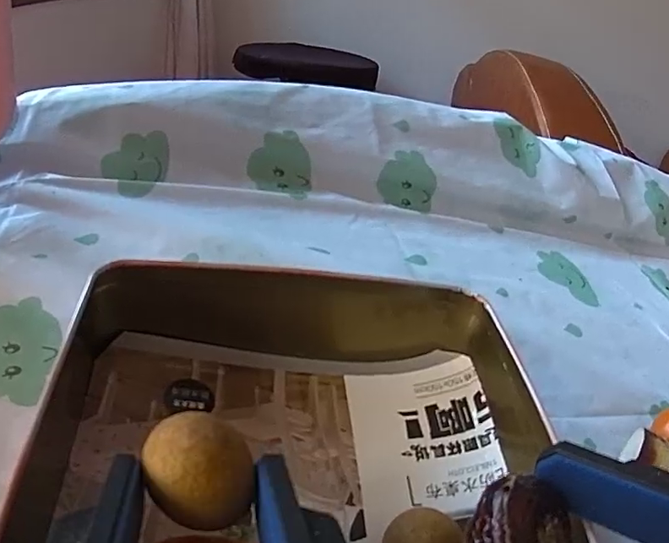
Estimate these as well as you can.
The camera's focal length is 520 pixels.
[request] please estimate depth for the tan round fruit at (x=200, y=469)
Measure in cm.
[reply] ~10.1 cm
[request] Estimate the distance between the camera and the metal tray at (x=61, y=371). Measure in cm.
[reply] ~12.5 cm
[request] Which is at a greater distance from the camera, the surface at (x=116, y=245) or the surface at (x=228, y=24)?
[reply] the surface at (x=228, y=24)
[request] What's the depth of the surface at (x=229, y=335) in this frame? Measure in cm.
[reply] ~19.9 cm
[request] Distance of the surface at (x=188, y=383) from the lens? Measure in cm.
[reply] ~18.6 cm
